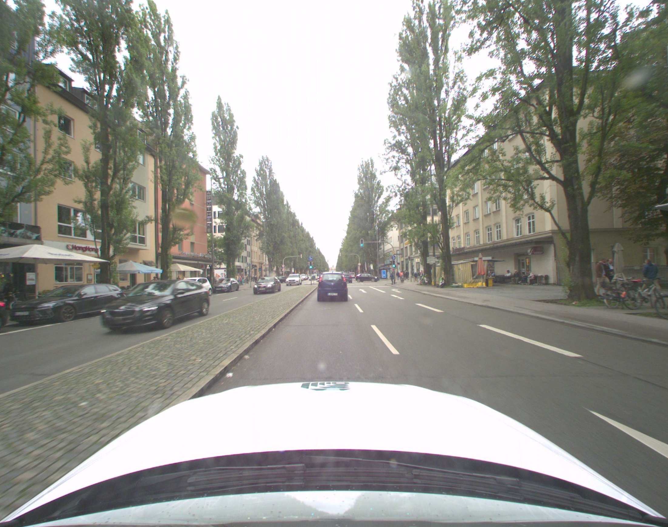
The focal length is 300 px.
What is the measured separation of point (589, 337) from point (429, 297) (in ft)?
37.9

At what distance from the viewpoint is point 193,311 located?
10266 millimetres

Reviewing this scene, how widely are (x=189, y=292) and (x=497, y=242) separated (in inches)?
1225

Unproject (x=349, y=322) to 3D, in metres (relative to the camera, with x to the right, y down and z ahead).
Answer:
(0.43, 1.79, 9.01)

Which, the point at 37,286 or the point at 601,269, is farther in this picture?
the point at 37,286

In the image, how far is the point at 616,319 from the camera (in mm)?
8792

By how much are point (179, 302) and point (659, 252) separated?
3329 centimetres

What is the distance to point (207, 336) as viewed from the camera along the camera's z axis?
649 cm

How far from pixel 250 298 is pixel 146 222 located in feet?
52.2

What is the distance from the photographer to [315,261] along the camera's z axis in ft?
130

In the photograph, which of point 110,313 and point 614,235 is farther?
point 614,235

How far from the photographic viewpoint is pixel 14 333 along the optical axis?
28.6 feet

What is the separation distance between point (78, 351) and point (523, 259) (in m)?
31.8

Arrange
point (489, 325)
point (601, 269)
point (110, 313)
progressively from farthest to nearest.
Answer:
point (601, 269) > point (110, 313) > point (489, 325)

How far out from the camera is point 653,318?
28.9 feet

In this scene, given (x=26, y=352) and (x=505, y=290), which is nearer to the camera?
(x=26, y=352)

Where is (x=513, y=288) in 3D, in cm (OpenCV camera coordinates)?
(1272, 180, 2159)

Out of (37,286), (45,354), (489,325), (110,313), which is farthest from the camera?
(37,286)

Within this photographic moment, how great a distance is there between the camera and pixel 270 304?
13.5 meters

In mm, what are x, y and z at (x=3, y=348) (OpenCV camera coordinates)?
(-7902, 1999, 6628)

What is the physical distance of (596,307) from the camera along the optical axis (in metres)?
11.1

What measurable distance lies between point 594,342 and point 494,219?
29.1 meters

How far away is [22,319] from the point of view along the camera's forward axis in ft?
33.7
